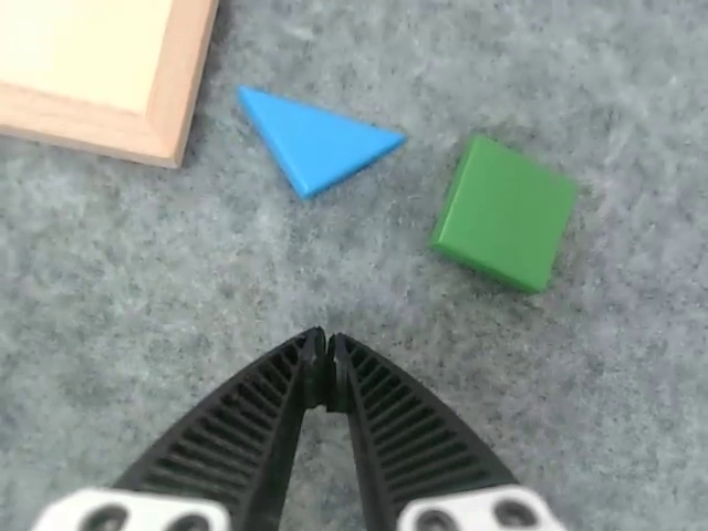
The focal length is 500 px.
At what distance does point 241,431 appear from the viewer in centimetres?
9.3

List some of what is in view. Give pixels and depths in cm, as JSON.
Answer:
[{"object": "light blue triangle", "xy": [315, 147], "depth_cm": 13.7}, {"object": "green square", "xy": [503, 214], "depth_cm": 14.4}]

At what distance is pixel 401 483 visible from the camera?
0.08 m

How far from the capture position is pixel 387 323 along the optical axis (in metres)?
0.14

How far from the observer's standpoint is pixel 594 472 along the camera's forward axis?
0.15 metres

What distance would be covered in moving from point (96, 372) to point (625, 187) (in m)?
0.17

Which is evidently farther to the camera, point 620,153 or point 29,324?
point 620,153

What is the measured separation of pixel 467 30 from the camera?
0.16 metres

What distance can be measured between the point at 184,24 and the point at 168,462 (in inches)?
4.35

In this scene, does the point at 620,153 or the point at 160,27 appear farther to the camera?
the point at 620,153

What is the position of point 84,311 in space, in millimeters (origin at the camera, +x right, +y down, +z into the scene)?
(-72, 12, 129)

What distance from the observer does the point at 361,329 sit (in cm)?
14.3

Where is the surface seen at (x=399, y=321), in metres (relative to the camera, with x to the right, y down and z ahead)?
(0.010, 0.016, 0.145)

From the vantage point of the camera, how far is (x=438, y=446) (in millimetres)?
89

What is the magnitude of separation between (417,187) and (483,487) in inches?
3.64

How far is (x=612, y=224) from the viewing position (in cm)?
16.3

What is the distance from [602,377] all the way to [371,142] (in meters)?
0.10
